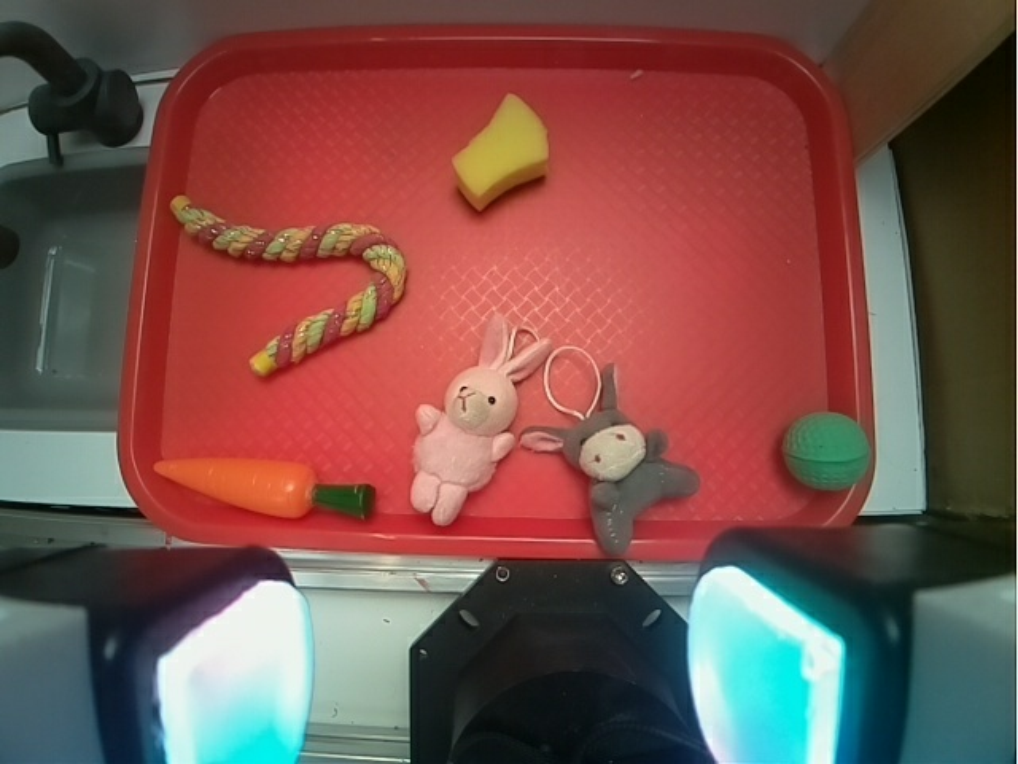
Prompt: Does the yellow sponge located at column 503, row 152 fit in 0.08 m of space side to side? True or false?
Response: True

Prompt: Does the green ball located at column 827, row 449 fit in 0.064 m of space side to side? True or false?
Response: True

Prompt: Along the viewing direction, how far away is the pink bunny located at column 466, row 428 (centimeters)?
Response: 25.7

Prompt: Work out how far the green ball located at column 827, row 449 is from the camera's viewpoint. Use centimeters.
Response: 24.9

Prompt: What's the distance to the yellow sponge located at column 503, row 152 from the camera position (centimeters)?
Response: 27.5

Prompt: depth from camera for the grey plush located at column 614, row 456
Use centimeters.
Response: 24.6

